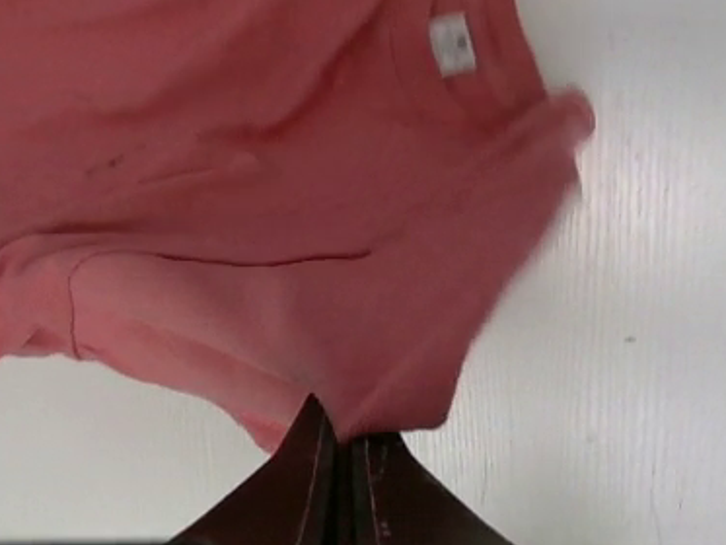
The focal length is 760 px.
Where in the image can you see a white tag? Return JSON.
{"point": [454, 41]}
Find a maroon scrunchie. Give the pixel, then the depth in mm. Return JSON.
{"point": null, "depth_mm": null}
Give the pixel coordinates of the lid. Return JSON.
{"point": null}
